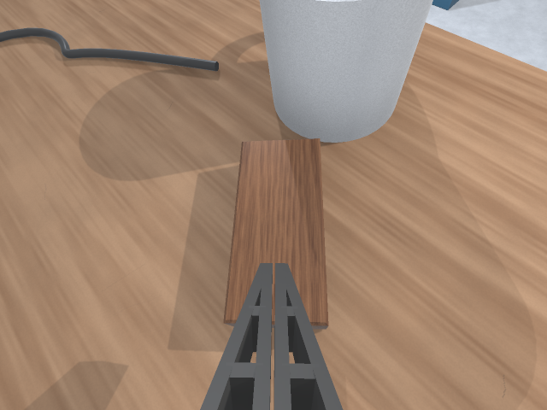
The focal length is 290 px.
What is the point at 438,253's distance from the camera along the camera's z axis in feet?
0.460

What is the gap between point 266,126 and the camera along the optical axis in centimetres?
18.6

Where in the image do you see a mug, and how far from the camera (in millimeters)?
(339, 61), 127 millimeters

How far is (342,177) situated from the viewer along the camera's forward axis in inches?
6.47

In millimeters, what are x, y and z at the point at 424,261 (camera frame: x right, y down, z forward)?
(71, 27, 139)

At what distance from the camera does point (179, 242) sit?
157 mm

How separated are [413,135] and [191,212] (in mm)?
136

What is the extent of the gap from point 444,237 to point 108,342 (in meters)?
0.168

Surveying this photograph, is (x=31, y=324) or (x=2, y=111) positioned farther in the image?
(x=2, y=111)

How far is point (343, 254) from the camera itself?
14.5 cm

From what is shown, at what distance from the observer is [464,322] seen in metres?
0.126

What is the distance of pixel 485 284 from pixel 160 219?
16.4 centimetres

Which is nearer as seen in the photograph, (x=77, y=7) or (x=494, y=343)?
(x=494, y=343)

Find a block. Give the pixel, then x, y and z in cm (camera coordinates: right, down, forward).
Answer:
(279, 224), at (0.3, 0.9, 13.2)

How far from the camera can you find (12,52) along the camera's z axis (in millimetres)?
254

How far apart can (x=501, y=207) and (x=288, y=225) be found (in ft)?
0.357

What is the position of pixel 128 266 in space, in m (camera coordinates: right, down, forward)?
(-0.076, 0.032, 0.154)

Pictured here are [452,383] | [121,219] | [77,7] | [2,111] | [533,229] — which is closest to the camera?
[452,383]

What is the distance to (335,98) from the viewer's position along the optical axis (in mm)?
145
